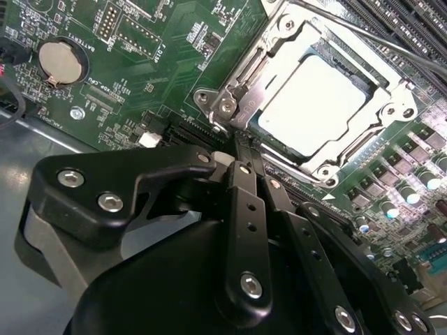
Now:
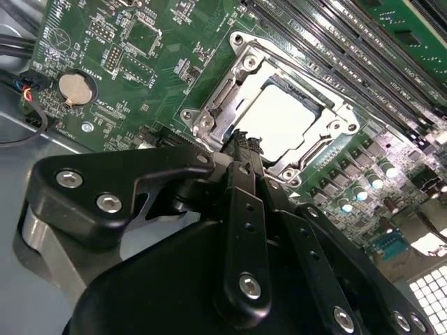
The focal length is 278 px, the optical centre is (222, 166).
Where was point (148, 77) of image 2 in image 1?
[153, 48]
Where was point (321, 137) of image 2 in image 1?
[370, 125]
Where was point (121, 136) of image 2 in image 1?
[119, 125]
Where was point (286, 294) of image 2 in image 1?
on the gripper
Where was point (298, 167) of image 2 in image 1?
[337, 164]
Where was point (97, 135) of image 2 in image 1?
[89, 124]
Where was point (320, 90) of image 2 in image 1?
[372, 64]
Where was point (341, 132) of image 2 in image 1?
[395, 120]
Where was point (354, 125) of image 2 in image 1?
[411, 111]
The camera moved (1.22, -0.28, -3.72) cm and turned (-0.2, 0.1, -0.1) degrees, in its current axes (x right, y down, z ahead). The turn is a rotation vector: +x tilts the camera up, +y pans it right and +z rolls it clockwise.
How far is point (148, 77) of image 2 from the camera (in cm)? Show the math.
In image 1: (153, 48)
Lens distortion: small
Without the rotation = (153, 48) rotated by (0.2, -0.1, 0.1) degrees = (153, 47)
Disparity in y = 47 - 77 = -30 px
Pixels from centre = 47 - 166 = -119 px
Depth = (focal length · move down - pixels from centre · move ahead) / disparity = (278 · (-0.28) - (-119) · (-3.72)) / (-30) = (-77.84 - 442.68) / (-30) = -520.52 / (-30) = 17.4 cm
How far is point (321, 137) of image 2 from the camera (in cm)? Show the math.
In image 1: (370, 125)
Lens distortion: small
Without the rotation = (370, 125) rotated by (0.2, -0.1, 0.1) degrees = (370, 124)
Disparity in x = 370 - 321 = 49 px
Pixels from centre = 370 - 222 = 148 px
Depth = (focal length · move right - pixels from centre · move ahead) / disparity = (278 · 1.22 - 148 · (-3.72)) / 49 = (339.16 - (-550.56)) / 49 = 889.72 / 49 = 18.2 cm
